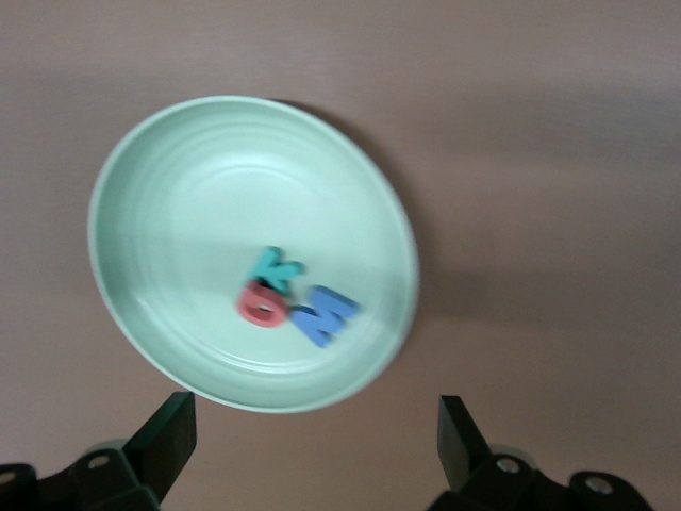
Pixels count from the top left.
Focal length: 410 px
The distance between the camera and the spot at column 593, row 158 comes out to twenty-two centimetres.
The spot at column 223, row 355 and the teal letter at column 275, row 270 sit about eight centimetres from each other.
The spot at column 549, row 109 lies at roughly twenty-one centimetres from the camera.
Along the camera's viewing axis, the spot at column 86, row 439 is thirty-five centimetres out.
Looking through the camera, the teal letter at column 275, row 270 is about twenty-six centimetres away.
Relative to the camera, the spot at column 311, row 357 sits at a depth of twenty-eight centimetres.
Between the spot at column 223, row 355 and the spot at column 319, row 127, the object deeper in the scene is the spot at column 223, row 355.
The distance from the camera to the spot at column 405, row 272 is twenty-three centimetres.
